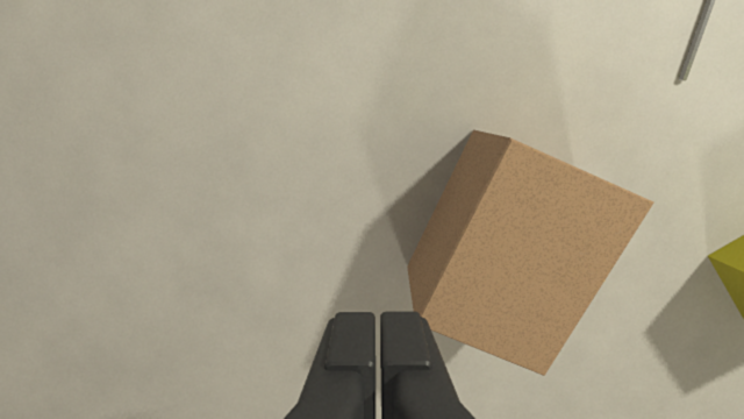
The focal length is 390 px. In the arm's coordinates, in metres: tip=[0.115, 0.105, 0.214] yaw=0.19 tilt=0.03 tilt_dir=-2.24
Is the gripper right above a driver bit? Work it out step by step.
Driver bit: at (696, 40)
Where the gripper would land: (382, 207)
Offset right in the image ≈ 0.154 m
Offset up in the image ≈ 0.084 m
Image right, in the arm's axes = (cos(yaw), sin(yaw)) = (cos(0.19), sin(0.19)) = (0.982, 0.189)
Image up, in the arm's axes = (-sin(yaw), cos(yaw)) = (-0.189, 0.982)
Move = offset right × image right + offset up × image up = 0.154 × (0.982, 0.189) + 0.084 × (-0.189, 0.982) = (0.135, 0.112) m
Goal = tip + move = (0.115, 0.105) + (0.135, 0.112) = (0.250, 0.217) m
Length of the move = √(0.135² + 0.112²) = 0.175 m
Lined up (within 0.02 m)? 0.175 ≥ 0.02, so no
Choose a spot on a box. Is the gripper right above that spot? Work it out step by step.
Box: at (519, 249)
Where the gripper would land: (382, 207)
Offset right in the image ≈ 0.055 m
Offset up in the image ≈ -0.001 m
Image right, in the arm's axes = (cos(yaw), sin(yaw)) = (cos(0.19), sin(0.19)) = (0.982, 0.189)
Image up, in the arm's axes = (-sin(yaw), cos(yaw)) = (-0.189, 0.982)
Move = offset right × image right + offset up × image up = 0.055 × (0.982, 0.189) + (-0.001) × (-0.189, 0.982) = (0.054, 0.009) m
Goal = tip + move = (0.115, 0.105) + (0.054, 0.009) = (0.169, 0.114) m
Length of the move = √(0.054² + 0.009²) = 0.055 m
Lined up (within 0.02 m)? 0.055 ≥ 0.02, so no
